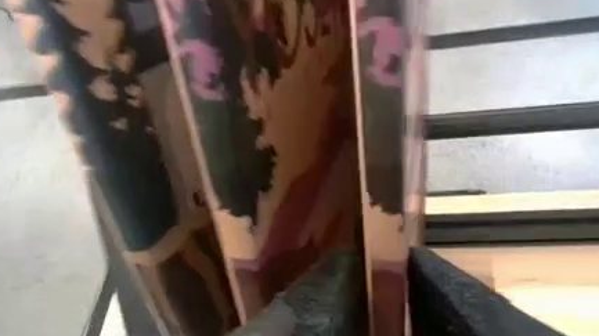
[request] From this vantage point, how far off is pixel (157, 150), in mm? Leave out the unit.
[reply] 95
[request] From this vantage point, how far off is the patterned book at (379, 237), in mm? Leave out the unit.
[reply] 82
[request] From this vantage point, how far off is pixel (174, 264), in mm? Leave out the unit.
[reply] 101
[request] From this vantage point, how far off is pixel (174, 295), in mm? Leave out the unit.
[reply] 102
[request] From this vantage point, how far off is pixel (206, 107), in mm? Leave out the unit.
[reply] 79
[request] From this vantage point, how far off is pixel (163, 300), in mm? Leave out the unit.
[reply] 100
